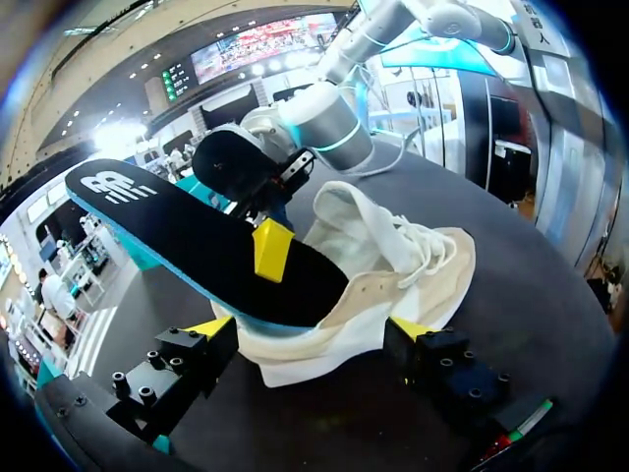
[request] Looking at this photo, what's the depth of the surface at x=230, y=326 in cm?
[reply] 9.7 cm.
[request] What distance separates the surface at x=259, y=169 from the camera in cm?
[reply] 18.7 cm.
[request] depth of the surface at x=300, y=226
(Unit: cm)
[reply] 41.8 cm.
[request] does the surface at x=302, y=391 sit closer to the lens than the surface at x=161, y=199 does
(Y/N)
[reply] N.
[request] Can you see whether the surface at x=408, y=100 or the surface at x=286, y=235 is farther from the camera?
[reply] The surface at x=408, y=100.
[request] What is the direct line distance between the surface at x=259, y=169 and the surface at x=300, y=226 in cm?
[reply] 23.6 cm.
